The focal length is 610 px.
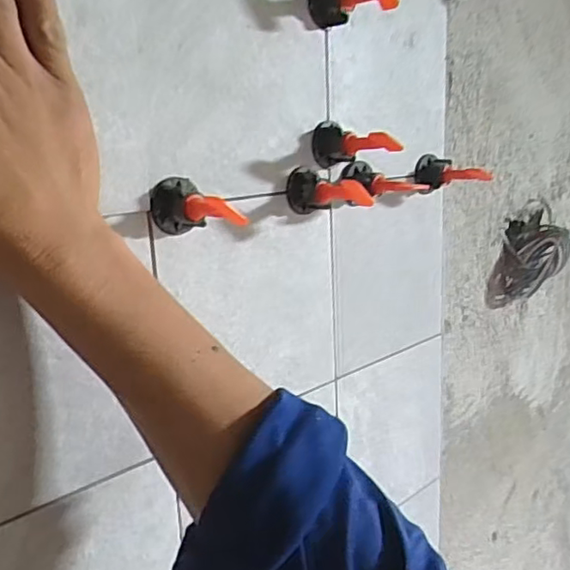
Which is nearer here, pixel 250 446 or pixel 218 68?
pixel 250 446

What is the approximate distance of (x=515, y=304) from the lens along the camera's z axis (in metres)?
0.716

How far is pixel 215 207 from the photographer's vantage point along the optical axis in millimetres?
333

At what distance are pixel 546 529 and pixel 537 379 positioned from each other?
263mm

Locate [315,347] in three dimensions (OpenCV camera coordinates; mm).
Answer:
(23, 47, 461)

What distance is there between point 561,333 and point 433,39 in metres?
0.489

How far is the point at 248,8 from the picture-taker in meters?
0.372

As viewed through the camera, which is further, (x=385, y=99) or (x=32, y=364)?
(x=385, y=99)

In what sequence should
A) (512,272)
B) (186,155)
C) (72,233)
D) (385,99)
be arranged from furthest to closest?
1. (512,272)
2. (385,99)
3. (186,155)
4. (72,233)

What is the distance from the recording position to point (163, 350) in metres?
0.267

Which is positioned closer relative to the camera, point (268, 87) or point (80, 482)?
point (80, 482)

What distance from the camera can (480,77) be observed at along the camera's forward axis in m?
0.593

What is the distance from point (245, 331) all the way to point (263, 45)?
18.5 cm

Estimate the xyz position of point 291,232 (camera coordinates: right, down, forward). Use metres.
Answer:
(0.004, -0.037, 0.426)

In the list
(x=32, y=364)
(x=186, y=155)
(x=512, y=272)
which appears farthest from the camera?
(x=512, y=272)

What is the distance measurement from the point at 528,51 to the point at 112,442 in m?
0.575

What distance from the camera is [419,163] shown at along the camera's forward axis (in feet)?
1.691

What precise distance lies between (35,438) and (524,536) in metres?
0.763

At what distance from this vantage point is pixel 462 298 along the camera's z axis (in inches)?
24.93

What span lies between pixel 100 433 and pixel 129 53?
20.8cm

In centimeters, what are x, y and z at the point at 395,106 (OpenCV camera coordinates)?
(8.8, -14.3, 48.7)

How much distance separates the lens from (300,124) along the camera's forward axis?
41.7 centimetres

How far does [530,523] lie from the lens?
86.2cm
